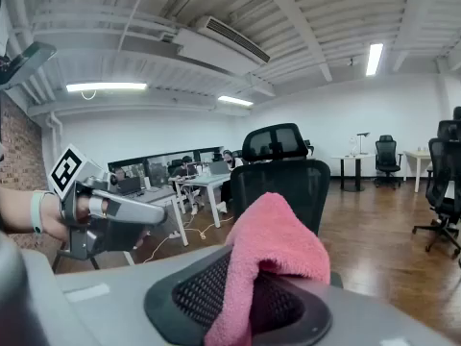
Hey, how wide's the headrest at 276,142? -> 16.8 centimetres
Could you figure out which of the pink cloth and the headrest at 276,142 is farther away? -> the headrest
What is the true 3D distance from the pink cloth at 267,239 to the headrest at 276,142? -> 65.6 centimetres
